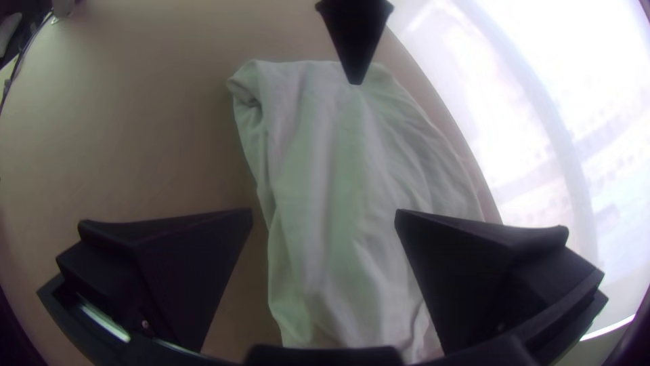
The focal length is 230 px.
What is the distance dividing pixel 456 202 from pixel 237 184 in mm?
189

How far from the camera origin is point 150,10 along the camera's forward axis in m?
0.216

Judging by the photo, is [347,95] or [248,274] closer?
[248,274]

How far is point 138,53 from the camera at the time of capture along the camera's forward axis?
186mm

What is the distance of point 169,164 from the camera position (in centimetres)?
16.3

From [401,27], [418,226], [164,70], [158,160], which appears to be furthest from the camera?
[401,27]

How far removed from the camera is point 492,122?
1.576ft

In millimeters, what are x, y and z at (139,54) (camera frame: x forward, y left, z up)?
(186, 215, 117)

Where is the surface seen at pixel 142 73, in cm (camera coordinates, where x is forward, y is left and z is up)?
(18.0, 19.6, 8.8)

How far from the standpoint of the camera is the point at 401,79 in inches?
14.11

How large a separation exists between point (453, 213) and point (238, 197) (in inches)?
7.11

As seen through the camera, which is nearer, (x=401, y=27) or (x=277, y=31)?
(x=277, y=31)

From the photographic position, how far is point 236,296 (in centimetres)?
14.1

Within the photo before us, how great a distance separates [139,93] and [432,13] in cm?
71.9

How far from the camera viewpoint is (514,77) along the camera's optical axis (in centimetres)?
40.1

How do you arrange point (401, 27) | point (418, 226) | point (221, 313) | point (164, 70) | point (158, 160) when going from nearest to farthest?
point (418, 226) → point (221, 313) → point (158, 160) → point (164, 70) → point (401, 27)

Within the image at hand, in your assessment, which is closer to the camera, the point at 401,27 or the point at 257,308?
the point at 257,308

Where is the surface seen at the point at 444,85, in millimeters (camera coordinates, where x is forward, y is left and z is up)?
(582, -339, 201)

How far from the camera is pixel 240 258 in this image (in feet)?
0.514

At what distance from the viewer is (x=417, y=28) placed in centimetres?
60.2

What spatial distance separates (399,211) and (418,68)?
0.397 metres

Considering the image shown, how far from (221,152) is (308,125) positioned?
3.13 inches

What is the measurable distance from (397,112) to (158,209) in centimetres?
23.7
